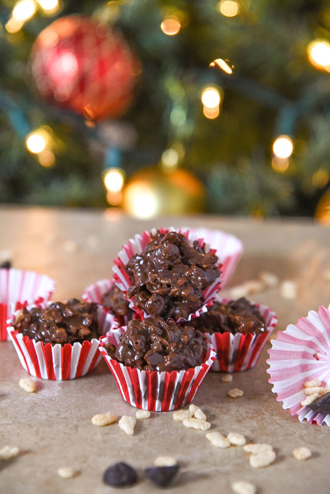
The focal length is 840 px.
**how wide would u say the chocolate chip @ column 120, row 475 is
Answer in centimetres.**
1.0 cm, roughly.

**Is the breadth of the red christmas ornament @ column 84, row 67 smaller than 4 cm?**
no

**How distant is the chocolate chip @ column 120, row 475 from the red christmas ornament @ column 84, row 67? Answer in centimetres.**
About 36.3 cm.

